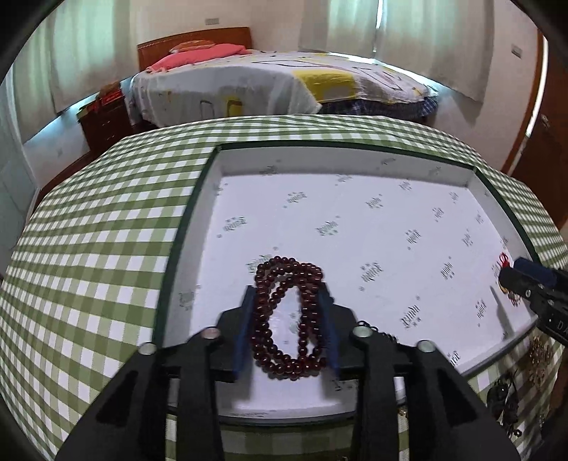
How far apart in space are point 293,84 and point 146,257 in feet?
1.432

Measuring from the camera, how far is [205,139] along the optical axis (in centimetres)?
27.2

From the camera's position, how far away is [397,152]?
0.202 m

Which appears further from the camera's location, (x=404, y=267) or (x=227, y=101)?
(x=227, y=101)

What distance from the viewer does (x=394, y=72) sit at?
0.990m

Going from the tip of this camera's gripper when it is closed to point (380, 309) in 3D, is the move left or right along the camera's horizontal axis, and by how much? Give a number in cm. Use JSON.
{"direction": "right", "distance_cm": 6.0}

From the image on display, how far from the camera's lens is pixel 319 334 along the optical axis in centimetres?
11.2

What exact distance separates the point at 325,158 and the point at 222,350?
19.2 cm

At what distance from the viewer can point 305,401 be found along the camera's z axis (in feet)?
0.296

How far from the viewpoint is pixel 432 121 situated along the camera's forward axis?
122.4 cm

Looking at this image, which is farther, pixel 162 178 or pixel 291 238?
pixel 162 178

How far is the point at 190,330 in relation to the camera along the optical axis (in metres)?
0.113

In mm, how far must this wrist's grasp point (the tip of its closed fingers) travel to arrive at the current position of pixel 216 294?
45

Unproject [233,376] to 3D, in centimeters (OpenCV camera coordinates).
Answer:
(-1.8, 4.7, 6.2)

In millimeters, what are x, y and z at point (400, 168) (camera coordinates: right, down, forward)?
(129, -78, 214)

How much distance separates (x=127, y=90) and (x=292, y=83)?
78.57 inches

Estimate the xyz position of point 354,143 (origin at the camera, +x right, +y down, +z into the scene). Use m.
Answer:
(0.069, -0.095, 0.199)

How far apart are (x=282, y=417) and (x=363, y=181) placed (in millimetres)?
214

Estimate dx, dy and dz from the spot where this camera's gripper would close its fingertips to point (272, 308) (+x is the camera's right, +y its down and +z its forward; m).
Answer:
(-0.009, 0.008, -0.005)

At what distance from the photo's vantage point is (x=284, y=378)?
99 millimetres

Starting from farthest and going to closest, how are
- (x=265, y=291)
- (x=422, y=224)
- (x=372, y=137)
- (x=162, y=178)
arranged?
(x=372, y=137) → (x=162, y=178) → (x=422, y=224) → (x=265, y=291)

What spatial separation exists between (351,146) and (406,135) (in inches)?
10.96

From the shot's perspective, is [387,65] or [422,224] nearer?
[422,224]

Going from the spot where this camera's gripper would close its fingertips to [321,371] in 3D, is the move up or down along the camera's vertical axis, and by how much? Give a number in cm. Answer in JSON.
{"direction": "down", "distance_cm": 3.9}

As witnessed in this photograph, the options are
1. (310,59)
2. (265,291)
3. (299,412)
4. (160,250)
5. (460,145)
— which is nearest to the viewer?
(299,412)

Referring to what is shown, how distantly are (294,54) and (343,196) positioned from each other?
1645mm

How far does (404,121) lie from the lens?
0.401 metres
